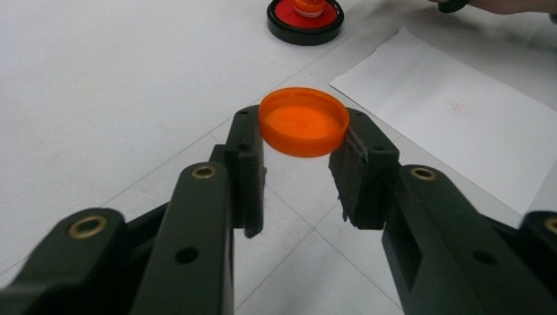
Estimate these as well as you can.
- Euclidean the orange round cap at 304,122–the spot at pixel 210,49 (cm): 17.0
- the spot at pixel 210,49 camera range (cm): 24.0
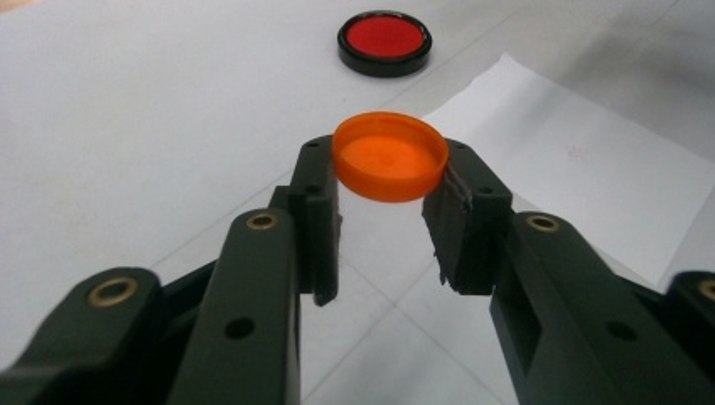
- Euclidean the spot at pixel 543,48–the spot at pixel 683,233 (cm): 16.9
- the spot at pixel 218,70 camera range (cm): 26.0
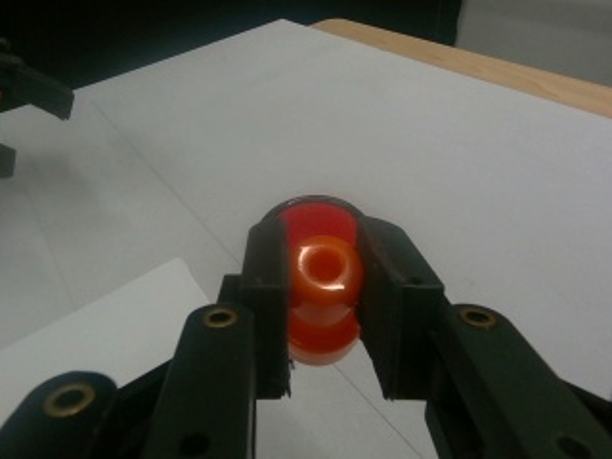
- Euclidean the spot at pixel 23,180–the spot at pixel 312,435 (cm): 31.8
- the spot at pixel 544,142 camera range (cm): 31.6
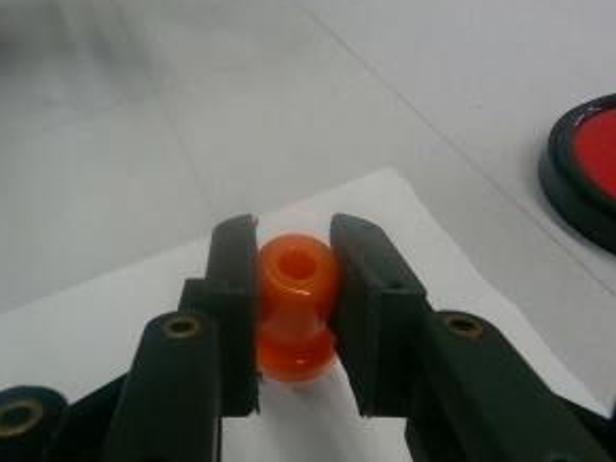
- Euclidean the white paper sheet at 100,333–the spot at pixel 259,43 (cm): 16.3
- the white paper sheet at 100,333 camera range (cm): 13.5
